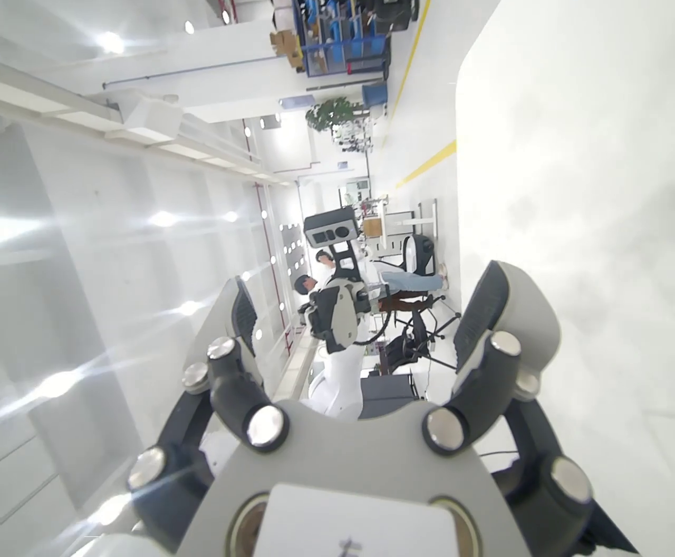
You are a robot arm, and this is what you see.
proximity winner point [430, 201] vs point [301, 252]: point [430, 201]
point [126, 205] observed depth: 378 cm
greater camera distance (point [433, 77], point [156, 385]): point [156, 385]
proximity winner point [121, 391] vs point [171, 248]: point [121, 391]
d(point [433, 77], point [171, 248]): 491 cm
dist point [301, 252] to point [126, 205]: 394 cm
